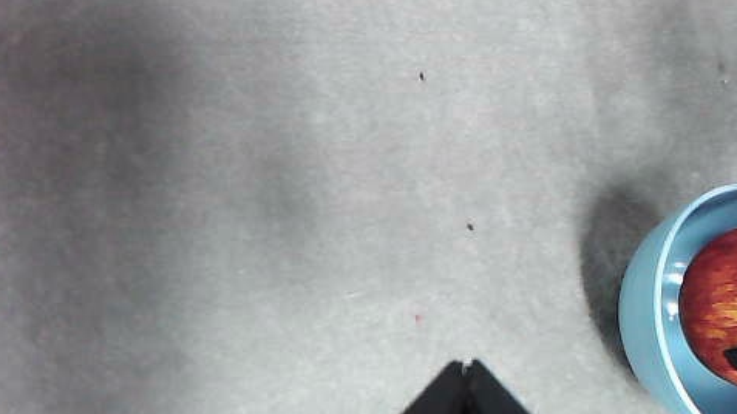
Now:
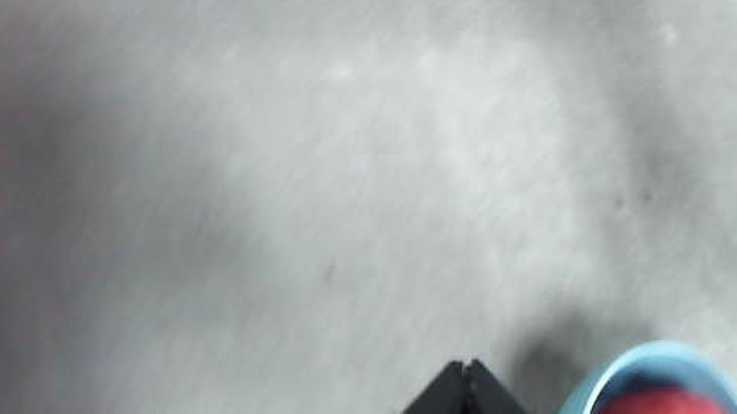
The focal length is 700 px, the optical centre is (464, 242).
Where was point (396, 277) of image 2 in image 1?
[488, 94]
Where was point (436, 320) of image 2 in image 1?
[524, 145]
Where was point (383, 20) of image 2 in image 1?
out of view
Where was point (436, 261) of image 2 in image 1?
[529, 87]
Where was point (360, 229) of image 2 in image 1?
[457, 39]
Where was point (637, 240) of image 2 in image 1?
[736, 106]
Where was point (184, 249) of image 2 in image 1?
[283, 23]
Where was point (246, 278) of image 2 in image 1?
[340, 65]
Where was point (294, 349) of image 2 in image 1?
[381, 143]
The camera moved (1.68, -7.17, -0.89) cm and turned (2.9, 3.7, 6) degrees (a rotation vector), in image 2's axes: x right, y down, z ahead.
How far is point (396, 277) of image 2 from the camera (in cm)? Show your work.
In image 1: (488, 94)
Lens distortion: small
With the camera's turn undone = (488, 94) rotated by (-2.9, -3.7, -6) degrees = (429, 131)
Parallax in y = 131 − 277 = -146 px
Pixels from centre = 131 − 242 = -111 px
Depth = (focal length × move down − pixels from centre × move ahead) ÷ parallax = (700 × (-7.17) − (-111) × (-0.89)) ÷ (-146) = (-5019 − 98.79) ÷ (-146) = -5117.79 ÷ (-146) = 35.1 cm
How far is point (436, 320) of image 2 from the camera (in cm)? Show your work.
In image 1: (524, 145)
Lens distortion: small
With the camera's turn undone = (524, 145) rotated by (-2.9, -3.7, -6) degrees = (470, 178)
Parallax in y = 178 − 320 = -142 px
Pixels from centre = 178 − 242 = -64 px
Depth = (focal length × move down − pixels from centre × move ahead) ÷ parallax = (700 × (-7.17) − (-64) × (-0.89)) ÷ (-142) = (-5019 − 56.96) ÷ (-142) = -5075.96 ÷ (-142) = 35.7 cm
